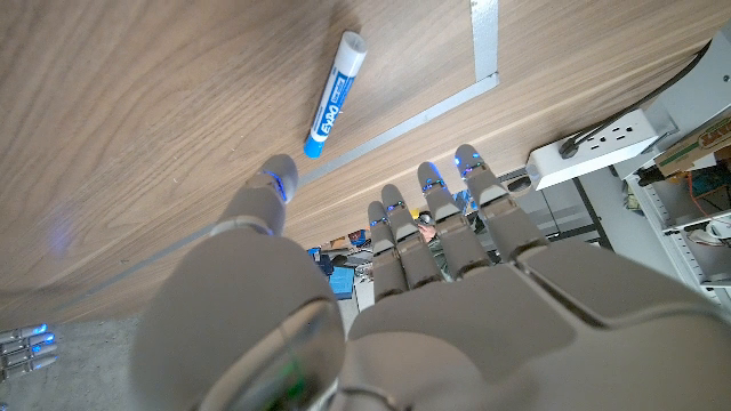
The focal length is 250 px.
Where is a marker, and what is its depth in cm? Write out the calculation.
Location: (332, 95)
Endpoints: (314, 158), (358, 33)
Span in pixels = √((358 - 314)² + (158 - 33)²) = 133 px
Real span ≈ 11.8 cm
Distance from the camera = focal length · real span / span in pixels = 250 · 11.8 / 133 = 22.2 cm
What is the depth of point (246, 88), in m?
0.198
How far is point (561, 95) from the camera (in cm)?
29.4
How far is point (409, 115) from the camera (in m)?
0.267
